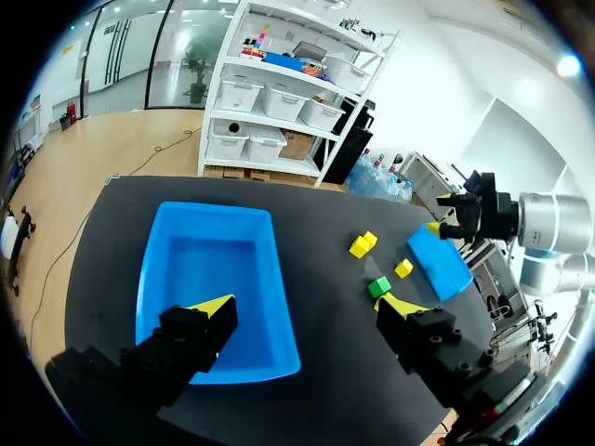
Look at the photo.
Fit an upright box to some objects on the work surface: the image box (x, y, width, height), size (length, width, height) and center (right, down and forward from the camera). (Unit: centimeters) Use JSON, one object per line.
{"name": "green cube", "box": [368, 276, 23, 22], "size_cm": [3.4, 2.9, 3.0], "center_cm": [15.8, 12.8, 34.8]}

